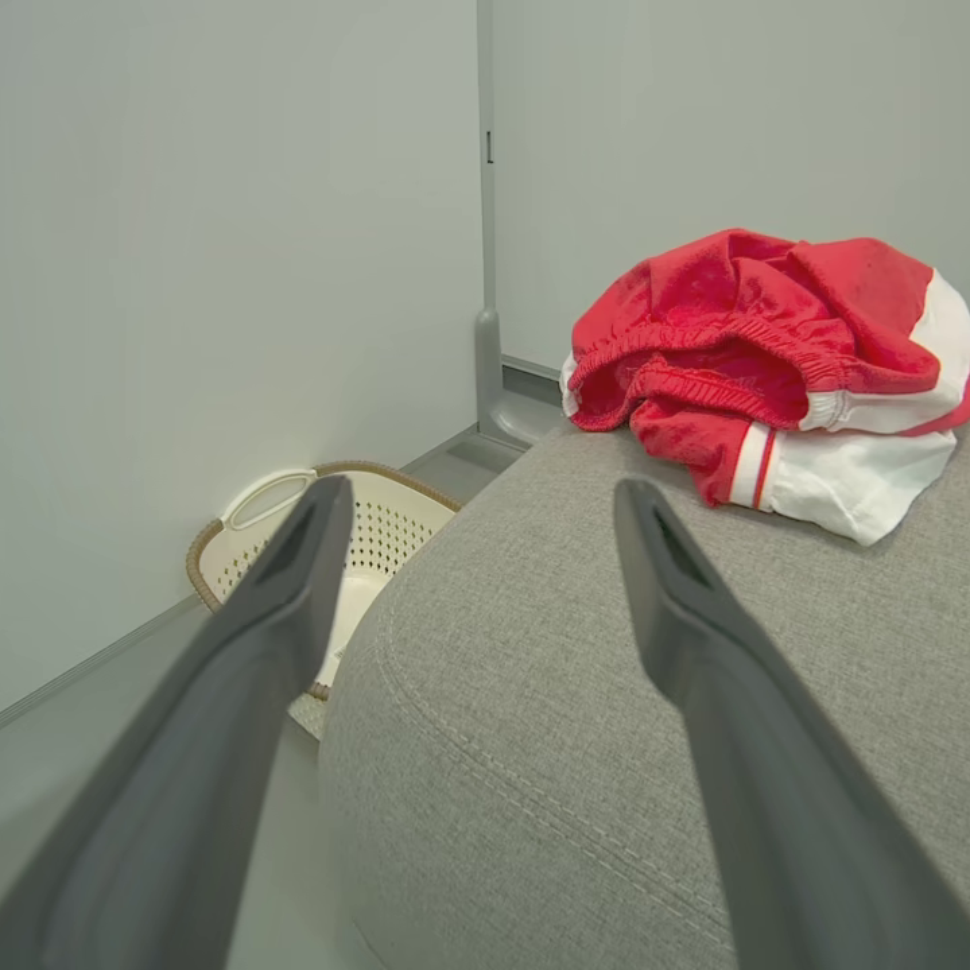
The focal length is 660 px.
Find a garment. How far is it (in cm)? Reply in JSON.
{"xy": [778, 352], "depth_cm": 30.7}
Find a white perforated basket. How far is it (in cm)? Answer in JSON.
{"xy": [406, 509], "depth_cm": 72.4}
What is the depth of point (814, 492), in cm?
29.6
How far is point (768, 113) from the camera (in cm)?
74.0
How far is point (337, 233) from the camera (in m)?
0.65
